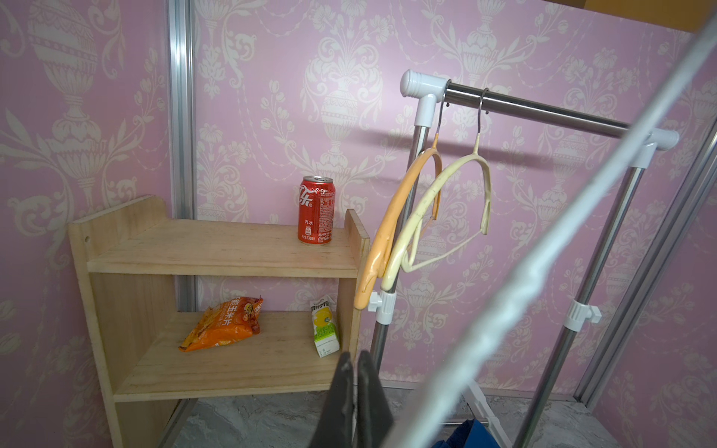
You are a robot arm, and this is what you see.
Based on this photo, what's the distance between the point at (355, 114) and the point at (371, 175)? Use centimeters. 13.2 cm
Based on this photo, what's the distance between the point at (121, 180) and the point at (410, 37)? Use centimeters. 59.5 cm
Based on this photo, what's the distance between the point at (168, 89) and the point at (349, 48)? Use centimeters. 37.1 cm
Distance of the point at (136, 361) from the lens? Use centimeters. About 44.8 cm from the camera.
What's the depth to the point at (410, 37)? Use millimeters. Depth: 525 mm.
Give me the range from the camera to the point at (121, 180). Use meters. It's roughly 0.420 m from the lens.
